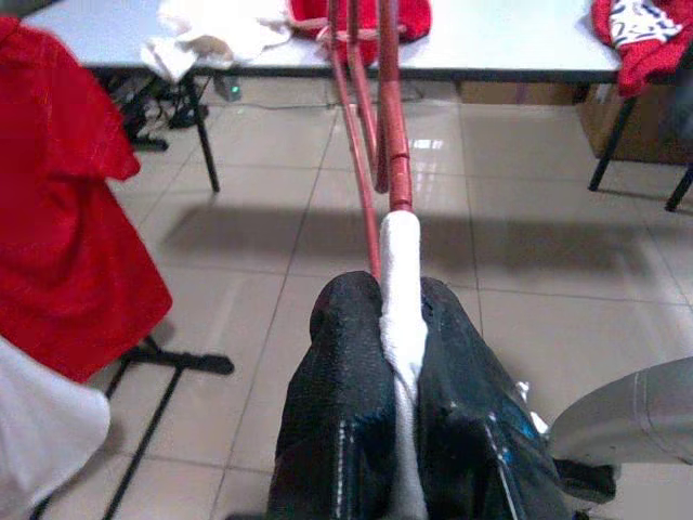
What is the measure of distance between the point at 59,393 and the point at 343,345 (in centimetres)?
74.9

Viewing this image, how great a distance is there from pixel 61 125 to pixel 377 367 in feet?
2.36

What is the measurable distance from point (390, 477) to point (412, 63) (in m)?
0.65

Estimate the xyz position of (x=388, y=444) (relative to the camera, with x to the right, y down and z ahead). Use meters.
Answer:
(0.005, 0.025, 0.060)

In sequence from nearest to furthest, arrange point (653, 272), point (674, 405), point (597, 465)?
point (674, 405), point (597, 465), point (653, 272)

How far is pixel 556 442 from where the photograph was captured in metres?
0.59

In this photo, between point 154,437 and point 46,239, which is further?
point 154,437

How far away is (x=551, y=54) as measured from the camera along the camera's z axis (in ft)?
2.10

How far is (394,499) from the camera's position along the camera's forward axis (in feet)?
0.21

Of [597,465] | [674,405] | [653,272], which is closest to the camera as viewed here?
[674,405]

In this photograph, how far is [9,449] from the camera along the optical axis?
0.63 m

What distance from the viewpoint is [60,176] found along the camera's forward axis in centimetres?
65.3

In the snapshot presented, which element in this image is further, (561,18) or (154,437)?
(154,437)

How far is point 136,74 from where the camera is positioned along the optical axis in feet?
2.12

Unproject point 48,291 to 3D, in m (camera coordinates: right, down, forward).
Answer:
(-0.511, 0.047, 0.732)

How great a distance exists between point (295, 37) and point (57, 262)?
53.4 centimetres

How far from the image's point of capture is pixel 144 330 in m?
0.89

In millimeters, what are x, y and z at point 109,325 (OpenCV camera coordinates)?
(-469, 119, 843)

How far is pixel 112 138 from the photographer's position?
25.56 inches

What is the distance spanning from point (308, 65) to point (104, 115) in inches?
12.06

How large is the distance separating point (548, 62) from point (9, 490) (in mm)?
1007

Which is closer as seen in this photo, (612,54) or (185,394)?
(612,54)

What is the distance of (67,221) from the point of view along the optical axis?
27.46 inches
